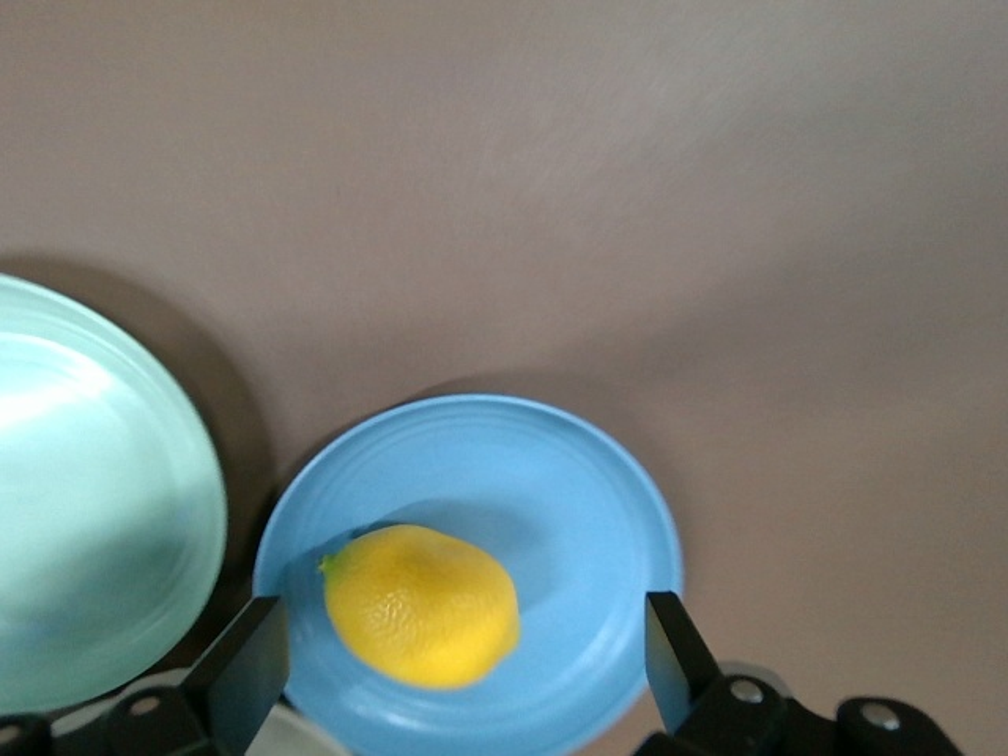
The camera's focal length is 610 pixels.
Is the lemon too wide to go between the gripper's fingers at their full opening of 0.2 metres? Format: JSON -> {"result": false}
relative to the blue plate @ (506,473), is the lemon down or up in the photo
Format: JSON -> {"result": "down"}
